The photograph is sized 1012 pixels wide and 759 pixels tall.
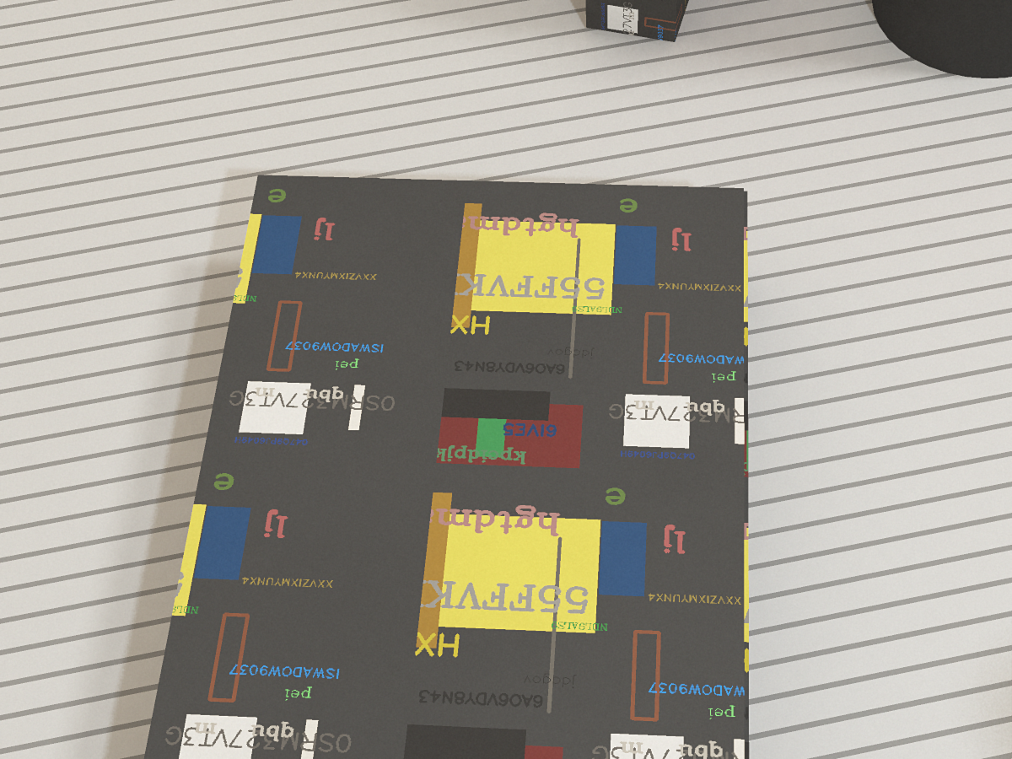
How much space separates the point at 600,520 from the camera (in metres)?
0.454

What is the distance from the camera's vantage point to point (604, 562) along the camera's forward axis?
44.8 cm

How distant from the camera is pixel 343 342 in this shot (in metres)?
0.487

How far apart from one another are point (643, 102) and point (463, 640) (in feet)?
0.646

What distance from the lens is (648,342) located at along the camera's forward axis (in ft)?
1.589

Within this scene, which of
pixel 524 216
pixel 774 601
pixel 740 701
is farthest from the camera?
pixel 524 216

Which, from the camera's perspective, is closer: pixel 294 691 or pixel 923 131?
pixel 294 691

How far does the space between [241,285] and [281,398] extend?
3.6 centimetres

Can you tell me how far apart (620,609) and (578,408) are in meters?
0.054

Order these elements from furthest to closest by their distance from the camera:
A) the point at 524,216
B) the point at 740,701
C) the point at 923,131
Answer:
the point at 923,131 → the point at 524,216 → the point at 740,701

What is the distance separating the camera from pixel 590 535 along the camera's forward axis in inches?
17.79

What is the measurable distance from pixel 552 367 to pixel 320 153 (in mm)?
122

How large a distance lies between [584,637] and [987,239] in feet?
0.576

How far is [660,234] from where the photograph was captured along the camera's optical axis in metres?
0.505

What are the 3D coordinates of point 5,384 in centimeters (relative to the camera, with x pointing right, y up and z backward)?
(-12.4, -0.1, -52.3)

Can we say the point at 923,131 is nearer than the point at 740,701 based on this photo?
No

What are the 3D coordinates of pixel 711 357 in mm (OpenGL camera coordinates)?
(47, 5, -481)

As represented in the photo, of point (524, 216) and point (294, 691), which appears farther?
point (524, 216)

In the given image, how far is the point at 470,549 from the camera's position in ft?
1.479

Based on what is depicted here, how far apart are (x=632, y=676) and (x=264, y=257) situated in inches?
5.66

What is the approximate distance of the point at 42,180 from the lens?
56.6cm

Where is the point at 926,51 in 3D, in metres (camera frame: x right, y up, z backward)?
(0.116, 0.090, -0.579)

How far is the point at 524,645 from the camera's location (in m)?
0.435
